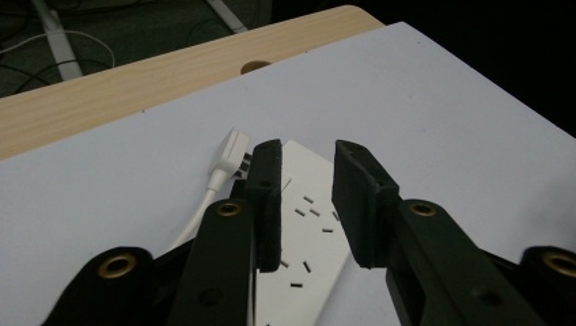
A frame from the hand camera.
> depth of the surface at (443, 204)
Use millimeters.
265 millimeters
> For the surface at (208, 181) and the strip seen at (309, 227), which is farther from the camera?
The surface at (208, 181)
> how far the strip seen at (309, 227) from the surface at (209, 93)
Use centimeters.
17.8 centimeters
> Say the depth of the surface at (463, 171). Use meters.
0.290 meters
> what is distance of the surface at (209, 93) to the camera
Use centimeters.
30.1 centimeters
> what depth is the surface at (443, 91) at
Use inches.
14.0 inches
